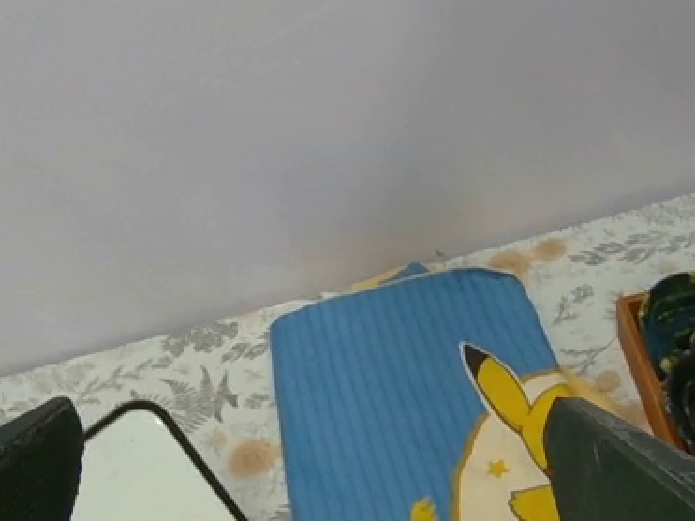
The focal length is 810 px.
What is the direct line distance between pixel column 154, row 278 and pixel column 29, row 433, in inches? Around 26.0in
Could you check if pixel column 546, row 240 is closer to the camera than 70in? Yes
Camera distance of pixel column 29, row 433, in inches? Around 4.7in
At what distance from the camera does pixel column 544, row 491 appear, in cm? Around 55.6cm
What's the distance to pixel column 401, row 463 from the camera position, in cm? Around 60.5cm
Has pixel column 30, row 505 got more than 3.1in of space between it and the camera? Yes
